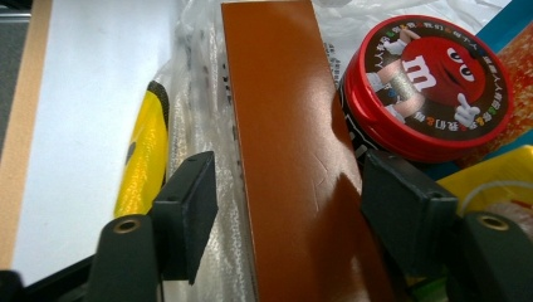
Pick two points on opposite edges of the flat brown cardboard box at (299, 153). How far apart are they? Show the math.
Real size ≈ 4.6 cm
Edges: (243, 161), (351, 147)
Size in pixels = √((351 - 243)² + (161 - 147)²) = 109 px
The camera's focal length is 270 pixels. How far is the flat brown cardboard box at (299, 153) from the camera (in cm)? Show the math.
Depth = focal length · real size / size in pixels = 270 · 4.6 / 109 = 11.4 cm
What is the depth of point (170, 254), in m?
0.068
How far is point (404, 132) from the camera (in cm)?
9.9
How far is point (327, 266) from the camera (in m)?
0.097
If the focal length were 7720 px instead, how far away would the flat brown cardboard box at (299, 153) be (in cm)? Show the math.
Depth = focal length · real size / size in pixels = 7720 · 4.6 / 109 = 325.8 cm
